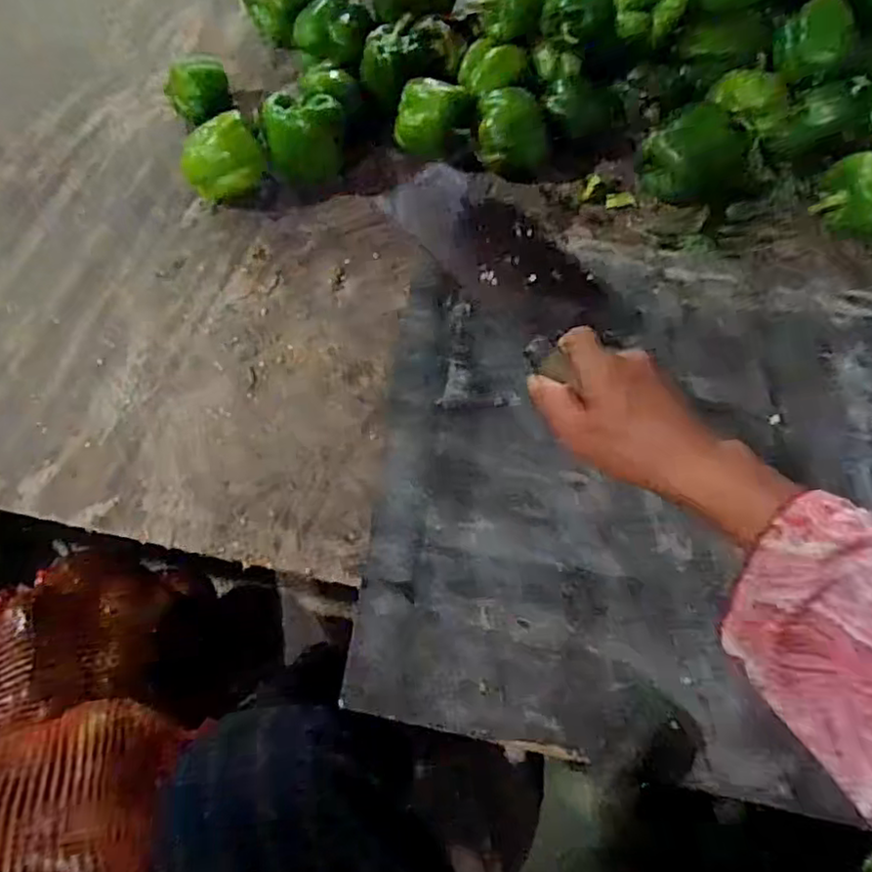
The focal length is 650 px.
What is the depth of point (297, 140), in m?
0.530
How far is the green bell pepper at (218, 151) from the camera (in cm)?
57.2
